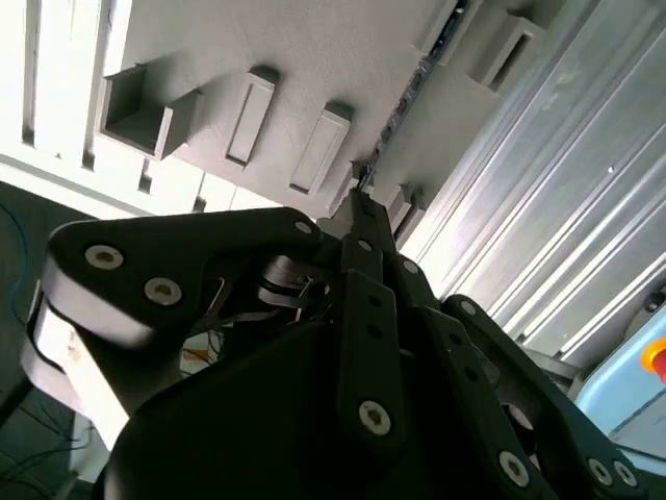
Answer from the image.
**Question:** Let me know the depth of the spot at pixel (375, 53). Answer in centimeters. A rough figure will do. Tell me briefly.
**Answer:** 23 cm.

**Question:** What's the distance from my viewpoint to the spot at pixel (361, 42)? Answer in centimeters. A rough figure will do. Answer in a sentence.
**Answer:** It's 22 cm away.

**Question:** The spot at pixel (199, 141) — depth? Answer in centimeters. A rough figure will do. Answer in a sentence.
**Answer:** It's roughly 26 cm from the lens.

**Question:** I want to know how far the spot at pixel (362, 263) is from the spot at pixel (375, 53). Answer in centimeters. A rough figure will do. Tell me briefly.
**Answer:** Just about 16 cm.

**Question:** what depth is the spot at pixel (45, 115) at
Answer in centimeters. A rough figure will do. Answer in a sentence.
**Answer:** I'd say 26 cm.

